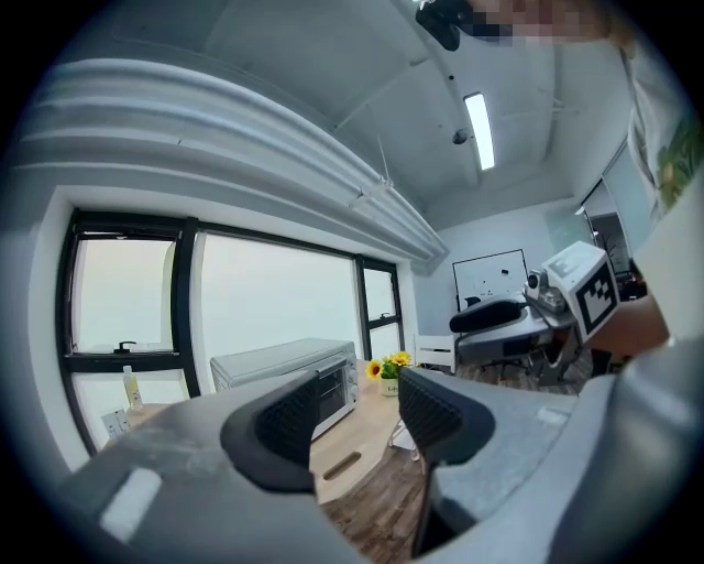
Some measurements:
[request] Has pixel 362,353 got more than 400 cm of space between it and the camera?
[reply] no
